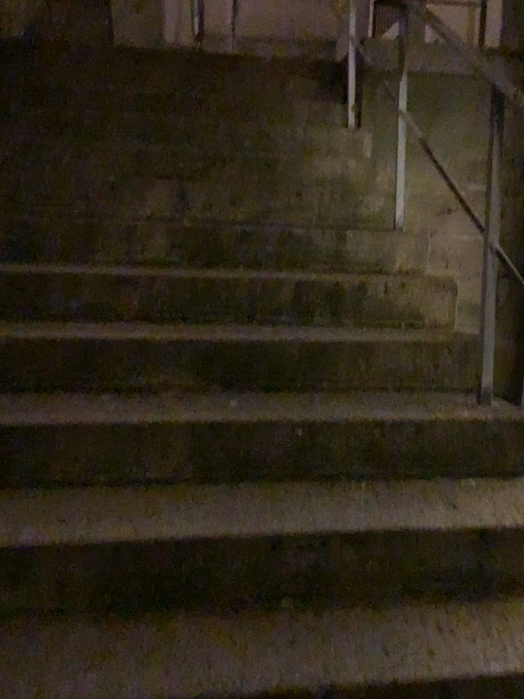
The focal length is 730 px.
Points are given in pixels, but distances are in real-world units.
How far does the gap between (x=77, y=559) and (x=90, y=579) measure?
5cm

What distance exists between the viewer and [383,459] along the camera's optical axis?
196cm

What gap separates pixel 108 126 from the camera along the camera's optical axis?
370 cm

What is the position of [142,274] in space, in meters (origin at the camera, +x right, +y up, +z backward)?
(-0.43, 0.27, -2.61)

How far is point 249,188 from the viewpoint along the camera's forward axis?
3282 millimetres

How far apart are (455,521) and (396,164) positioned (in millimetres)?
1714

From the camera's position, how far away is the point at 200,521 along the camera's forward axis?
1.73 meters

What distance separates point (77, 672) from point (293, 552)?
0.52 metres

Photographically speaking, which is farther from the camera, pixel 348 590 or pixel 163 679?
pixel 348 590

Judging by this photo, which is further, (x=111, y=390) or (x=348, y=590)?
(x=111, y=390)

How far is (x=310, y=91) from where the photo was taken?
4.37 m

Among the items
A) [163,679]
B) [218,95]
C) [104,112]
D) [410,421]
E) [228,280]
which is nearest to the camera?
[163,679]

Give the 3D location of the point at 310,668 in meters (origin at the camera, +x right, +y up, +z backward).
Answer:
(0.10, -0.63, -1.46)

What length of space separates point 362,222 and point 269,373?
1.11m

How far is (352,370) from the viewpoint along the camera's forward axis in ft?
7.62

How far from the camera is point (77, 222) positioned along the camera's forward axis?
113 inches

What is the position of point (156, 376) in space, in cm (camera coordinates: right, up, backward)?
(-32, -8, -220)

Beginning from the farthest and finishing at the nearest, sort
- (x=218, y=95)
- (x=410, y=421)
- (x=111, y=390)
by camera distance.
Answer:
1. (x=218, y=95)
2. (x=111, y=390)
3. (x=410, y=421)

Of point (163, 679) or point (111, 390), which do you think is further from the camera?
point (111, 390)

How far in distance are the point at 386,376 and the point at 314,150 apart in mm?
1752

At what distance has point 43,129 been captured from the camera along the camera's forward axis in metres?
3.59

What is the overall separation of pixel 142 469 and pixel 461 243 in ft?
9.24

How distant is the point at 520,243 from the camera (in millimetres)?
4022
